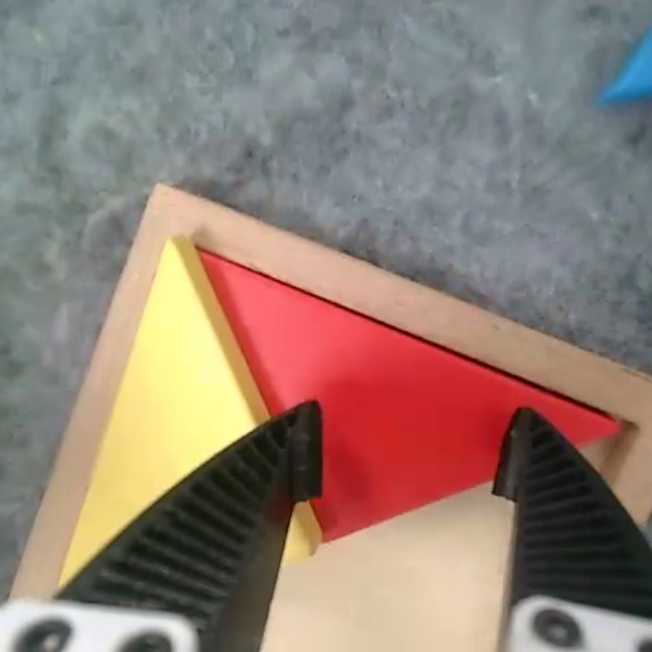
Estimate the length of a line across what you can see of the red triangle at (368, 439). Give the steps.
Real span ≈ 4.9 cm
Endpoints: (328, 539), (411, 337)
Apparent span = √((411 - 328)² + (539 - 337)²) = 218 px
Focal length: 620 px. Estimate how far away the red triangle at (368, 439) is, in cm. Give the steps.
Distance from the camera = focal length · real span / apparent span = 620 · 4.9 / 218 = 13.9 cm
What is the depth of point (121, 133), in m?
0.14
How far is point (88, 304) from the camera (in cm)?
14.4
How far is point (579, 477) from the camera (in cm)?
10.3
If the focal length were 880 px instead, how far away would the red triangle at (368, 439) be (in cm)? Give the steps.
Distance from the camera = focal length · real span / apparent span = 880 · 4.9 / 218 = 19.8 cm
